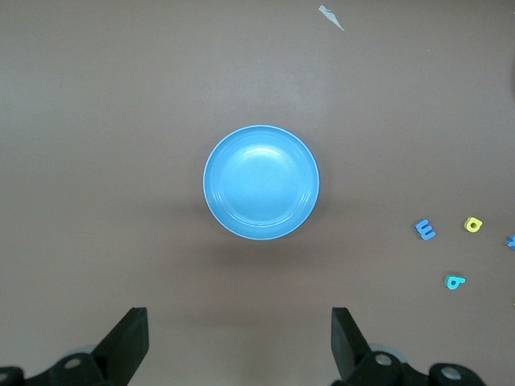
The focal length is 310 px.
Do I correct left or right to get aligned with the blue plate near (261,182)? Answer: Should be right.
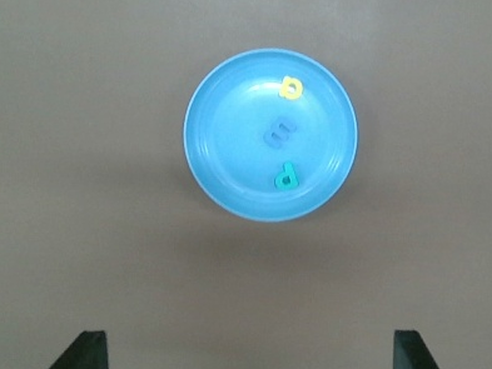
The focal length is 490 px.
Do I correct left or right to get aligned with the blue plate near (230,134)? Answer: Should be left.
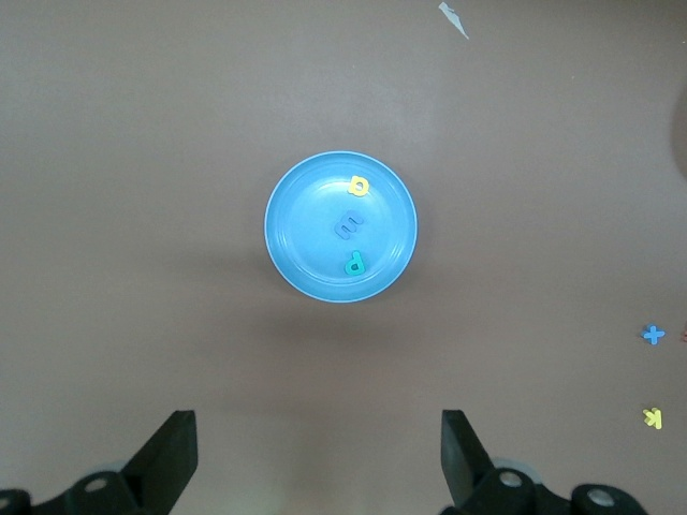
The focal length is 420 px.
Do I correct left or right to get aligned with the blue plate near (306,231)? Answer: Should be left.
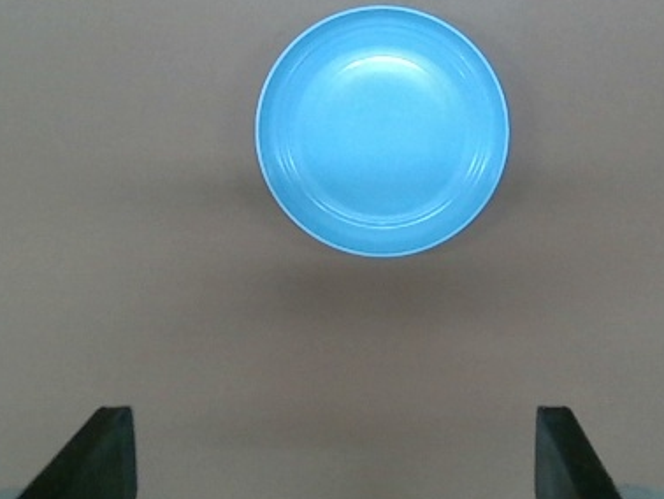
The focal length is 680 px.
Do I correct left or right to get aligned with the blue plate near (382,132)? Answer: Should be right.
